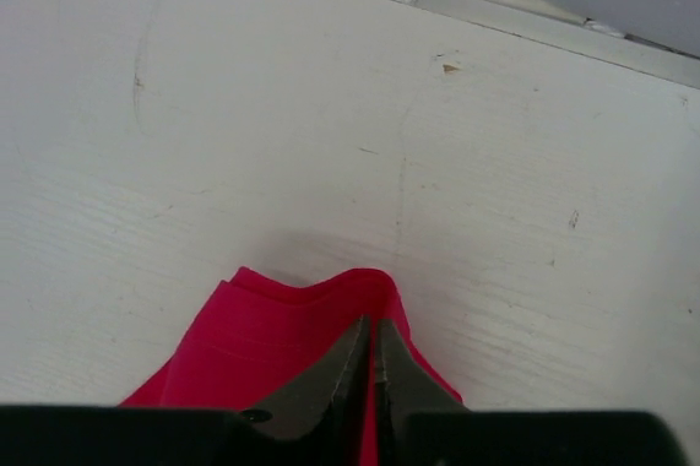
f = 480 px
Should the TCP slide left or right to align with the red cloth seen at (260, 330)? left
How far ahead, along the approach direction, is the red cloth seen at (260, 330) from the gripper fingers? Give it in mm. around 15mm
